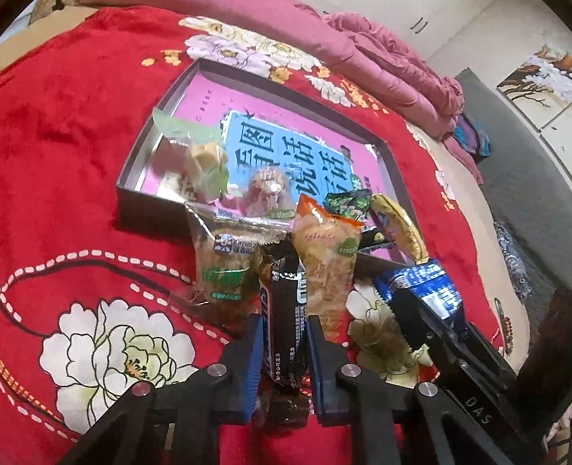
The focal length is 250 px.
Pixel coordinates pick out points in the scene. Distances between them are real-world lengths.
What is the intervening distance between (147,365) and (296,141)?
0.265 meters

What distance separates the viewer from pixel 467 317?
28.8 cm

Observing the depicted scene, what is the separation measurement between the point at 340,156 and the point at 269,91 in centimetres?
12.8

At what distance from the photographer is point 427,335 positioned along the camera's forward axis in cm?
12.8

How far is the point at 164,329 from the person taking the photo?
0.125 metres

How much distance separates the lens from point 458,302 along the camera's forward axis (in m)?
0.148

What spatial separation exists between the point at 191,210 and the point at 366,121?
382 millimetres

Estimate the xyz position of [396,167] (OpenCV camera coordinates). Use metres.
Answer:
(0.162, -0.099, 0.336)

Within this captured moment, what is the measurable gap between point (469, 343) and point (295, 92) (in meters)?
0.344

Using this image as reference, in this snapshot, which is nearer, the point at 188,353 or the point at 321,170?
the point at 188,353

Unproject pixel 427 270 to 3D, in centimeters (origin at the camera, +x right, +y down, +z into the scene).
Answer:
(10.9, 2.7, 16.9)

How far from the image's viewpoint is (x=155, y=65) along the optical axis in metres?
0.235

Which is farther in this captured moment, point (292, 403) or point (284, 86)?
point (284, 86)

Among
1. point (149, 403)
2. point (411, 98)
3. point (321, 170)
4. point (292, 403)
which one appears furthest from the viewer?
point (411, 98)

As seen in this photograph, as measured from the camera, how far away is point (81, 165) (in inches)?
5.59

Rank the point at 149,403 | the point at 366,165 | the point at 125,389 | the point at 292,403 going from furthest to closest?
1. the point at 366,165
2. the point at 292,403
3. the point at 125,389
4. the point at 149,403

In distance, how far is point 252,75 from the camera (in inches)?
10.75

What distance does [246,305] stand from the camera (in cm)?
14.1

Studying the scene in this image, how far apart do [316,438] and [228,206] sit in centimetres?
18.3

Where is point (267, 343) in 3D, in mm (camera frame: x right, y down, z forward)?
(-8, 46, 96)

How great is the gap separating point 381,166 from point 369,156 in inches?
0.93

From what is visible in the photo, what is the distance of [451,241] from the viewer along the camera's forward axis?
1.243ft
